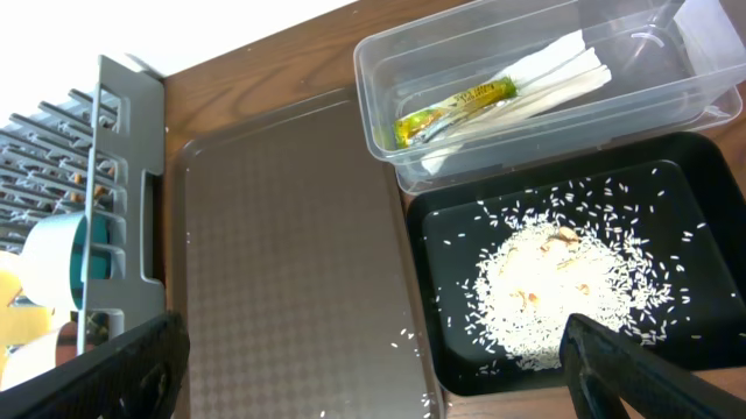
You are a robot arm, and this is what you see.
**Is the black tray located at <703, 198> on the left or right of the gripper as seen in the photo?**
right

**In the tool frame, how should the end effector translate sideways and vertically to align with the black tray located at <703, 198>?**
right 29.5 centimeters / down 6.0 centimeters

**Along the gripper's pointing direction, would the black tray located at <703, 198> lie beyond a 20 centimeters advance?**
yes

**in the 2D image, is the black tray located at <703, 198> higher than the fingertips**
yes

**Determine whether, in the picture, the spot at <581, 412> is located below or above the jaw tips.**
below

